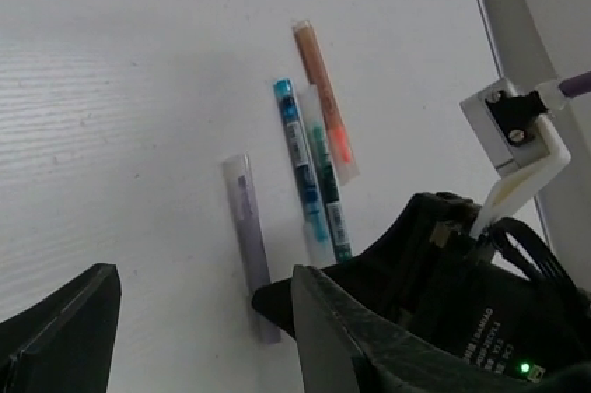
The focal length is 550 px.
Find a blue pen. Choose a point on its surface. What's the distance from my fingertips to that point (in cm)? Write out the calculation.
Where the fingertips would meet: at (203, 276), depth ≈ 14.9 cm
Blue pen: at (313, 211), depth ≈ 36.8 cm
Ahead = object depth - fingertip depth = 36.8 - 14.9 = 21.9 cm
Right of the fingertips ≈ 6.5 cm
Down from the fingertips ≈ -1.9 cm
Total distance = sqrt(ahead^2 + right^2 + down^2) = sqrt(21.9^2 + 6.5^2 + (-1.9)^2) = 22.9 cm
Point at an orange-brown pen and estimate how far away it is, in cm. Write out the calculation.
Position in the image: (303, 32)
Edge pixels: (300, 21), (349, 177)
Apparent span = sqrt((349 - 300)^2 + (177 - 21)^2) = 164 px
Physical span ≈ 11.8 cm
Distance from the camera = focal length * physical span / apparent span = 550 * 11.8 / 164 = 39.6 cm
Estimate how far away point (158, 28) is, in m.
0.319
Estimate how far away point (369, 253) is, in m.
0.264
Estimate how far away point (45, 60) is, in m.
0.271
